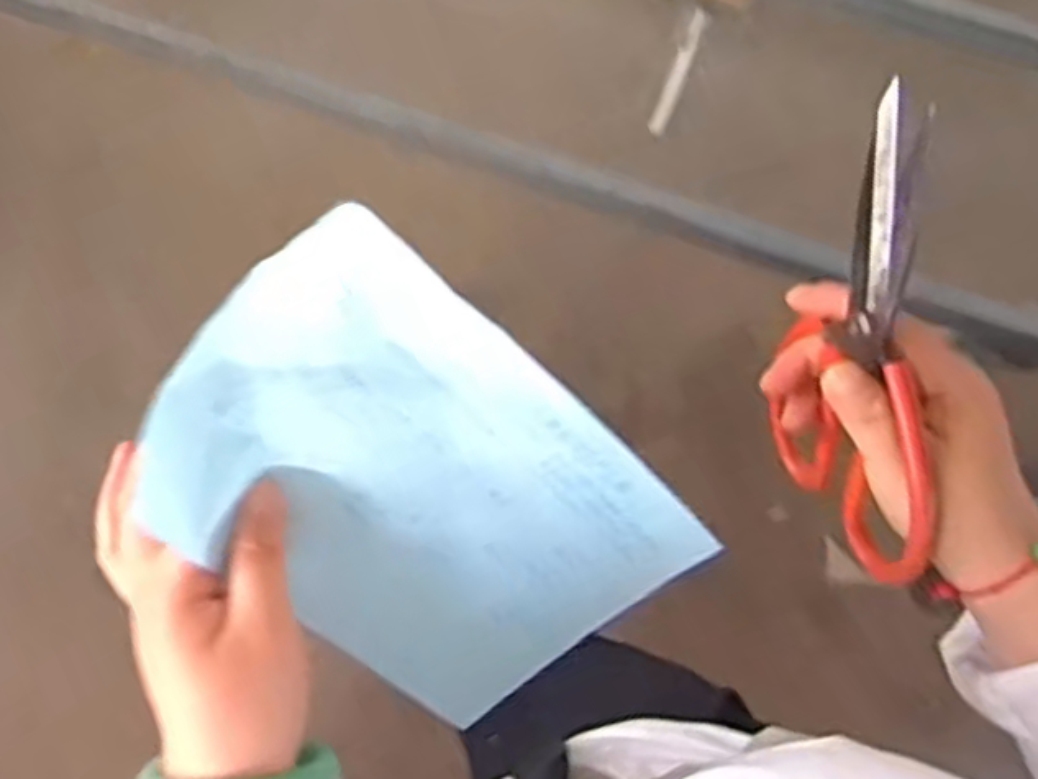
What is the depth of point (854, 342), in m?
0.368
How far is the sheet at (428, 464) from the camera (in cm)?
35.4
